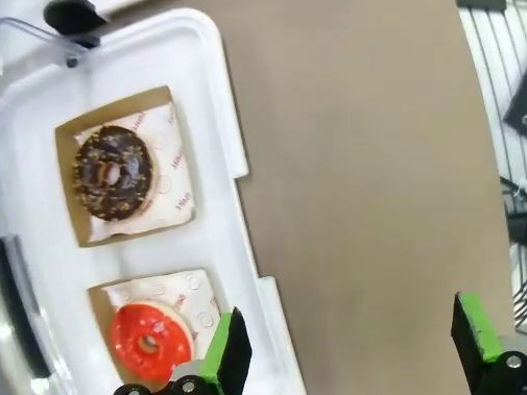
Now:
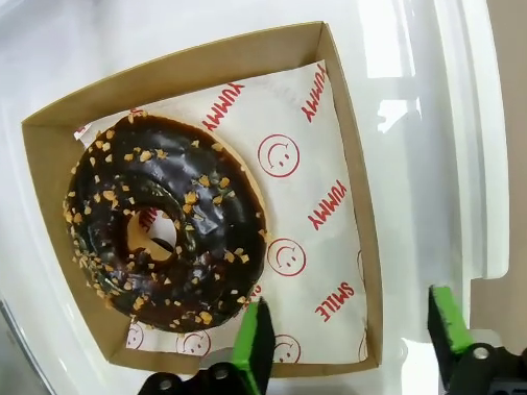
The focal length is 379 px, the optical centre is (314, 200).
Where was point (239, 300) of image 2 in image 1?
[141, 199]
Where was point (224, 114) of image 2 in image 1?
[139, 125]
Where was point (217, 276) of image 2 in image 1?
[133, 185]
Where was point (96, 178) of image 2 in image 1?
[91, 147]
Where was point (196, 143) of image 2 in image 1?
[129, 135]
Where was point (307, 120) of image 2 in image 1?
[170, 125]
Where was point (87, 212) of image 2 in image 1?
[85, 161]
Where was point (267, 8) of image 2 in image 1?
[155, 82]
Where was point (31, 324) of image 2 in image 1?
[33, 252]
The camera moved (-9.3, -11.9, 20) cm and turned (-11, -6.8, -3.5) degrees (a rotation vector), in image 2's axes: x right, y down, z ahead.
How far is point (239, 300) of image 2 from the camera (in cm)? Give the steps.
In image 1: (141, 199)
Lens distortion: too large to triangulate
Estimated depth ≈ 14.8 cm
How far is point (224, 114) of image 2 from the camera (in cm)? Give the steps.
In image 1: (139, 125)
Lens distortion: too large to triangulate
Estimated depth ≈ 15.1 cm
